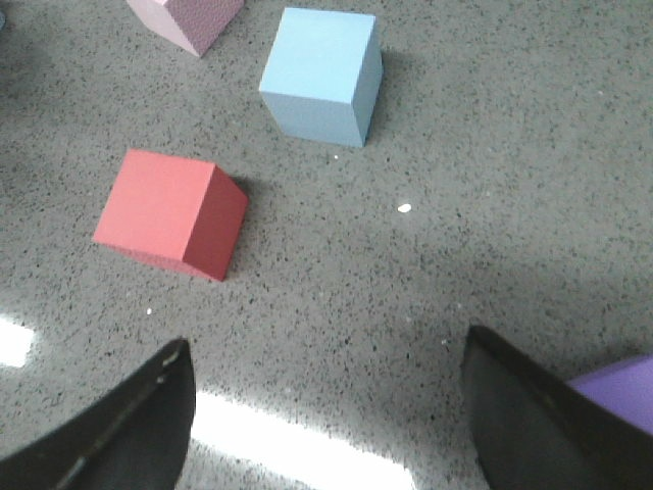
Question: how far the red cube at (171, 213) from gripper fingers
Report lengths in centimetres. Roughly is fine.
Answer: About 20 cm.

Question: Which way should I jog the tool to line it up with the purple cube at (617, 392), left or right?
Answer: Right.

Question: how much to move the arm left or right and up or down so it lines up with the pebbled blue block at (323, 75)
Report lengths in centimetres. Roughly is fine.
Answer: 0 cm left, then 5 cm up.

Question: How far must the jaws travel forward to reach the level of the pebbled blue block at (323, 75), in centimetres? Roughly is fine.
Answer: About 21 cm.

Question: Along the gripper frame's vertical axis, how far is the purple cube at (617, 392) from where the gripper points, in centimetres? Roughly is fine.
Answer: 7 cm down.

